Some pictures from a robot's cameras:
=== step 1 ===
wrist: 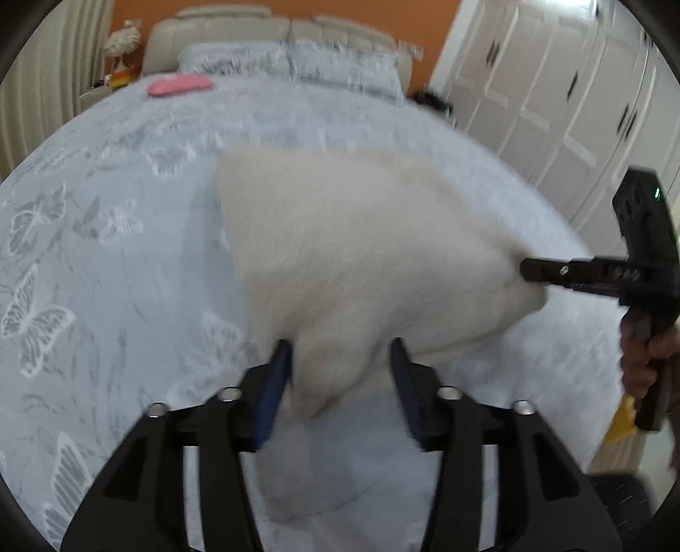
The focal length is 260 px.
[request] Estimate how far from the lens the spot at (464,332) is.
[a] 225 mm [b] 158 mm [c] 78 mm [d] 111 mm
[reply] [b] 158 mm
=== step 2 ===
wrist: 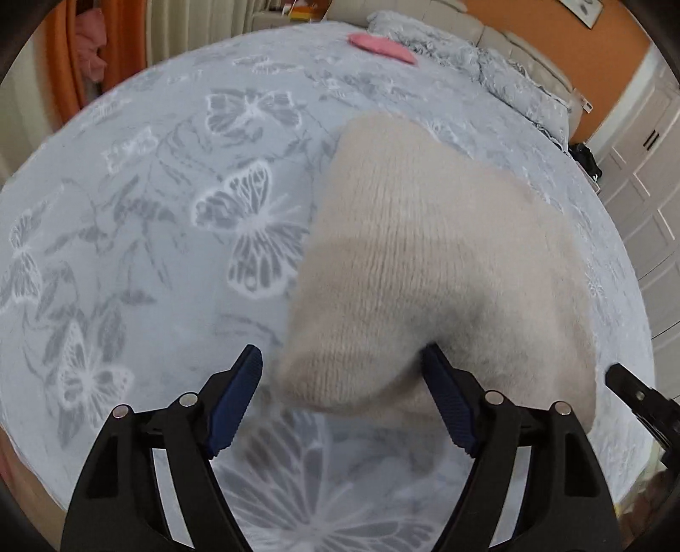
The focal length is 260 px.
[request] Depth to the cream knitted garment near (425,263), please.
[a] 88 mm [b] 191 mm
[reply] [a] 88 mm
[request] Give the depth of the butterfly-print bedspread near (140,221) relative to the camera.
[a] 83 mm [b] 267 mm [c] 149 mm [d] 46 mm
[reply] [c] 149 mm
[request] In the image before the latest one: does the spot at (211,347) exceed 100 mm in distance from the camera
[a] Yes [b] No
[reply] [a] Yes
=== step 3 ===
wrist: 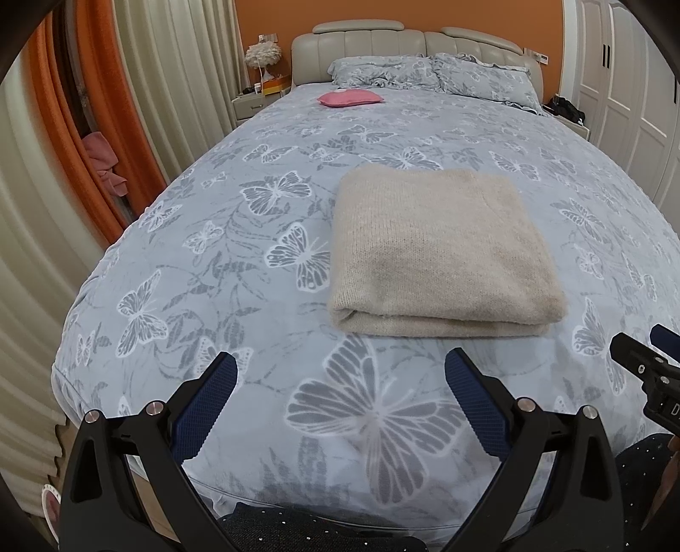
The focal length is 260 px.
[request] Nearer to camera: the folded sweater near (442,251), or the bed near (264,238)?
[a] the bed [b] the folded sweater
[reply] [b] the folded sweater
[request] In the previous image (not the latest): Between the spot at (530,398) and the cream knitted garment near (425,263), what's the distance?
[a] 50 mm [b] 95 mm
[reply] [b] 95 mm
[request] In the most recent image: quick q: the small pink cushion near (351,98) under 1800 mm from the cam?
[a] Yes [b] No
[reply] [a] Yes
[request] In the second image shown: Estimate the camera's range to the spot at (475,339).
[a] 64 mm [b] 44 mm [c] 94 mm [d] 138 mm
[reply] [c] 94 mm
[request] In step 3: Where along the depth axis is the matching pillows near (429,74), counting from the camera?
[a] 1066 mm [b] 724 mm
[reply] [a] 1066 mm
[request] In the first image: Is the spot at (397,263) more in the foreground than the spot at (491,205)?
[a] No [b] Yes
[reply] [b] Yes
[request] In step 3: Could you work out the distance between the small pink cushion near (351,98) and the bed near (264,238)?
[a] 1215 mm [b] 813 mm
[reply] [b] 813 mm
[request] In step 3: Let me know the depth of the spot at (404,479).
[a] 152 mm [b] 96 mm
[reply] [a] 152 mm
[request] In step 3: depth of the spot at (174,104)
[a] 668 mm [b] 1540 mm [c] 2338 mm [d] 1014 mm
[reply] [d] 1014 mm
